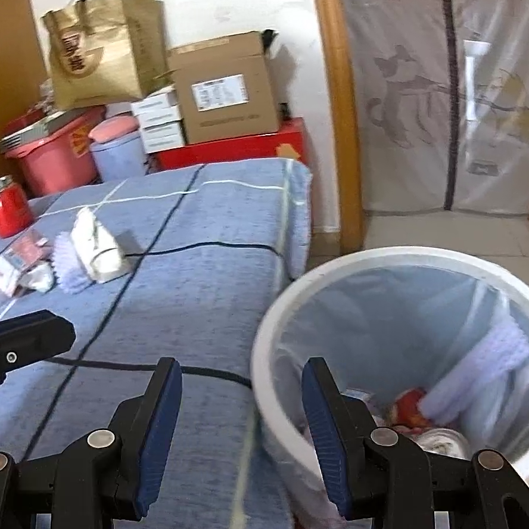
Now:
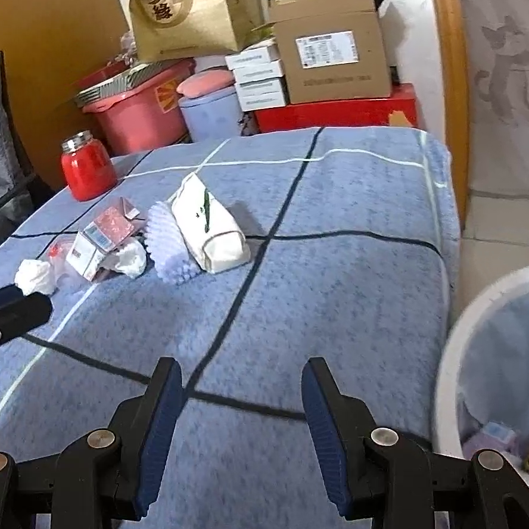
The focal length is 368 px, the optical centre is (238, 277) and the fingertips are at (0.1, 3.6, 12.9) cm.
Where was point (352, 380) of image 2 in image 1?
[189, 342]
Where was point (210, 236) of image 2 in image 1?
[96, 253]
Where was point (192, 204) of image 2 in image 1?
[85, 231]
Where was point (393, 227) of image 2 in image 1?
[240, 237]
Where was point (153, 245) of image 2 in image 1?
[57, 265]
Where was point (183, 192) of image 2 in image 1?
[78, 222]
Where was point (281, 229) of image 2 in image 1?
[155, 247]
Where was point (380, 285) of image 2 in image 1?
[219, 278]
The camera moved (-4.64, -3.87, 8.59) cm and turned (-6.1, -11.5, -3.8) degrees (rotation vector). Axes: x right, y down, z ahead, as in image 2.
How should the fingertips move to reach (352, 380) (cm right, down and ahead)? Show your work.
Same point in image 1: (189, 342)
Lens distortion: too large to triangulate
Estimated depth ≈ 19.2 cm
Right of the camera ≈ 6.4 cm
Down from the camera ≈ 5.8 cm
From the fingertips = (right, down, depth) − fingertips = (6.4, 5.8, 19.2) − (0.1, 3.6, 12.9) = (6.3, 2.2, 6.3) cm
Between the fingers? no
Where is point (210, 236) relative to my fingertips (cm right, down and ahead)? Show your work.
Same point in image 1: (96, 253)
Lens distortion: too large to triangulate
Estimated depth ≈ 28.9 cm
Right of the camera = (x − centre x) × depth / focal length = (210 − 238) × 28.9 / 368 = -2.2 cm
Down from the camera = (y − centre y) × depth / focal length = (236 − 277) × 28.9 / 368 = -3.2 cm
From the fingertips = (right, down, depth) − fingertips = (-2.2, -3.2, 28.9) − (0.1, 3.6, 12.9) = (-2.3, -6.8, 16.0) cm
Between the fingers? no
